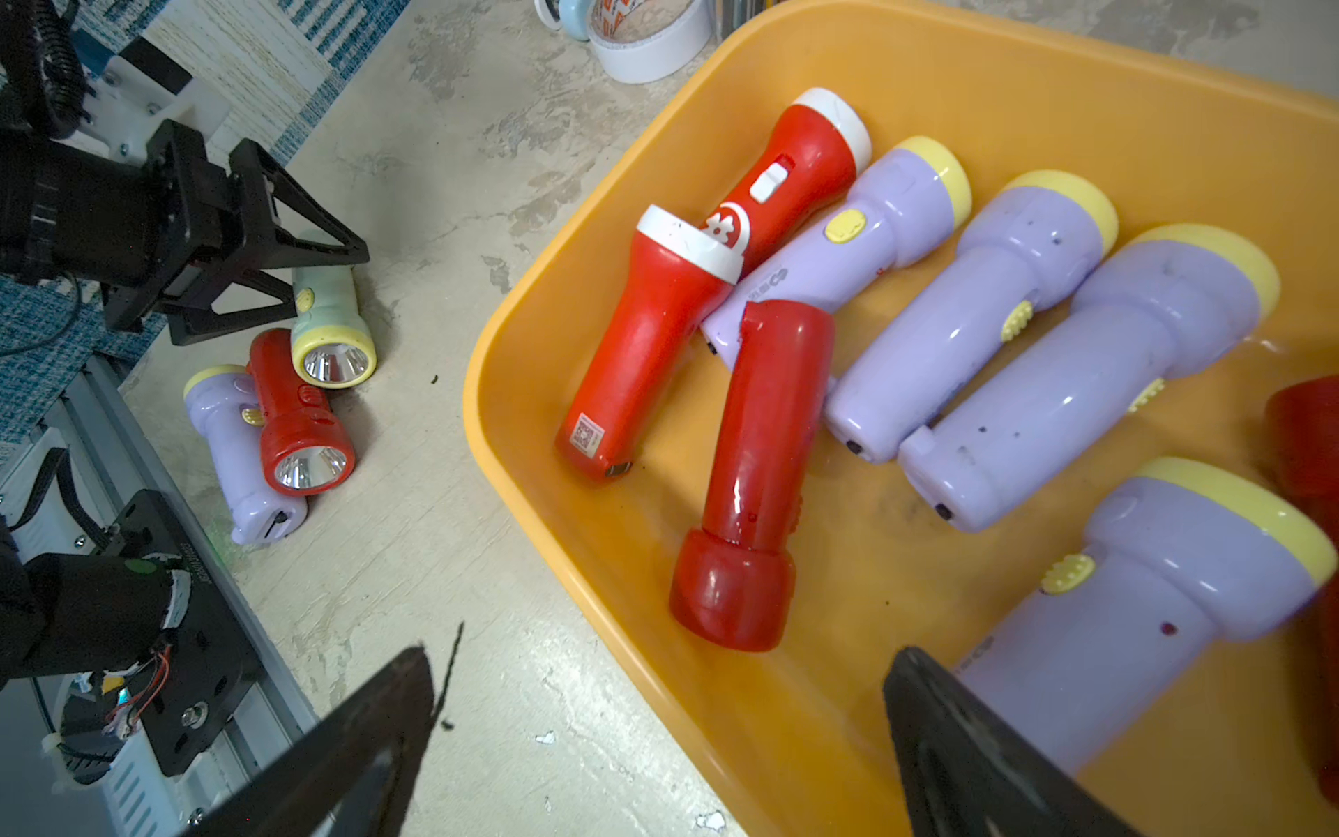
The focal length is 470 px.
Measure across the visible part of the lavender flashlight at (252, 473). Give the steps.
Actual size ≈ 12.5 cm
Edges: (216, 367), (276, 540)
Size in pixels = √((276 − 216)² + (540 − 367)²) = 183 px
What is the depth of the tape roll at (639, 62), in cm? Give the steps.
Actual size ≈ 8.1 cm
Edges: (590, 41), (706, 41)
Size in pixels = 706 − 590 = 116 px
Distance = focal length × actual size / size in pixels = 470 × 8.1 / 116 = 32.8 cm
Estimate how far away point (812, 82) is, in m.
0.233
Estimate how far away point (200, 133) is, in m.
0.245
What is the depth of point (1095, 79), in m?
0.164
